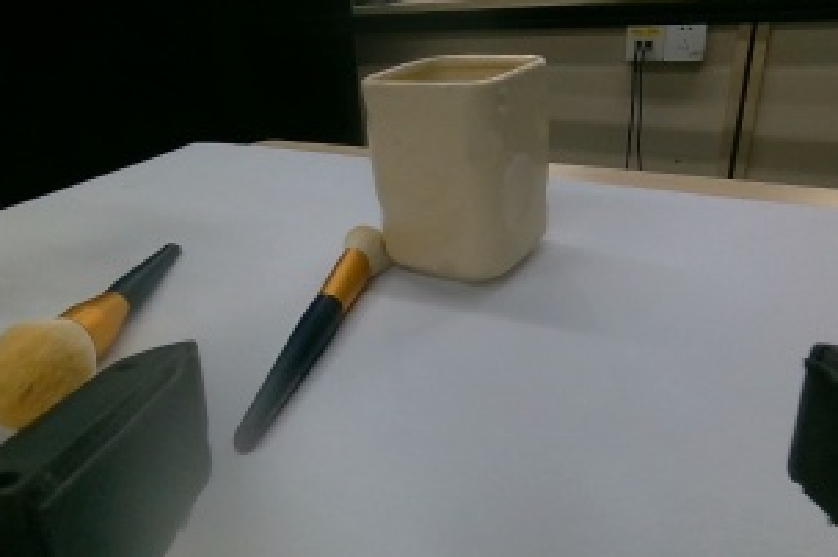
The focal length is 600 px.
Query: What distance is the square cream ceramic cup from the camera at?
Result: approx. 11.1 inches
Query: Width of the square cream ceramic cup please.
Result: approx. 3.8 inches
